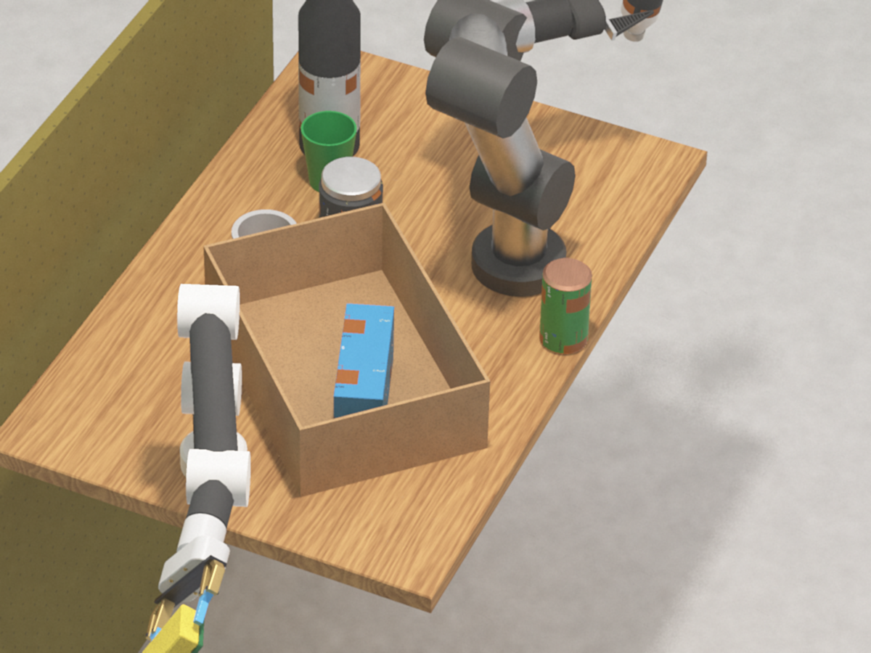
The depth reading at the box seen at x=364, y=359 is 14.4ft.
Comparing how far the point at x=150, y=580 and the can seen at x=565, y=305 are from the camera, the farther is the point at x=150, y=580.
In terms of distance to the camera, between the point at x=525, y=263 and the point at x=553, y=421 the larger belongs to the point at x=553, y=421.
